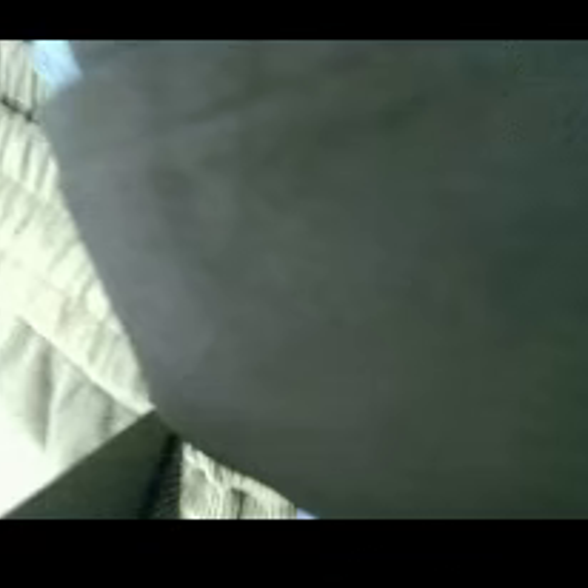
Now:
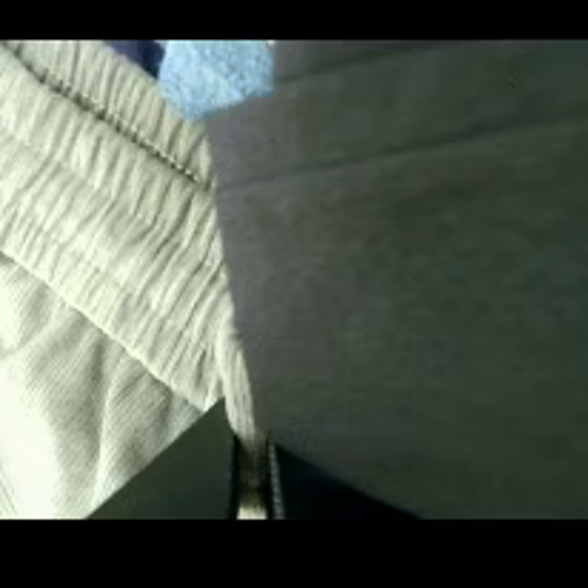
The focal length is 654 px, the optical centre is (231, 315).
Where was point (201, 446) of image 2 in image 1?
on the gripper
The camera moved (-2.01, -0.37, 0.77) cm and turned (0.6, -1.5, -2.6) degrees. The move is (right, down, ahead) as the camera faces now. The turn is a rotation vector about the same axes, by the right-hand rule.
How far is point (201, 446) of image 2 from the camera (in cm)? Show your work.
Match in image 1: it moves with the camera, so can't triangulate
Depth ≈ 15.1 cm
